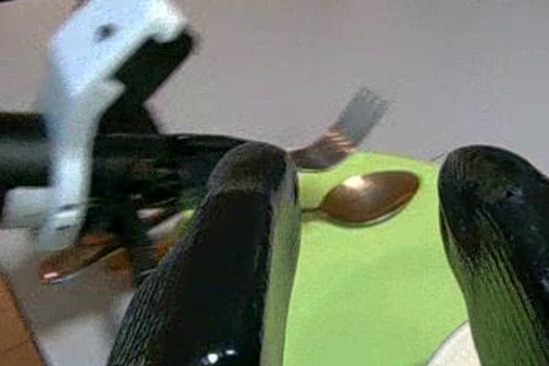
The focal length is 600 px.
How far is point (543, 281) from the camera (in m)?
0.063
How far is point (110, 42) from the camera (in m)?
0.219
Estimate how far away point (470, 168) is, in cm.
8.9
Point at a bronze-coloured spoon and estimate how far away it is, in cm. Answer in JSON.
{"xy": [362, 198], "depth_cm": 36.2}
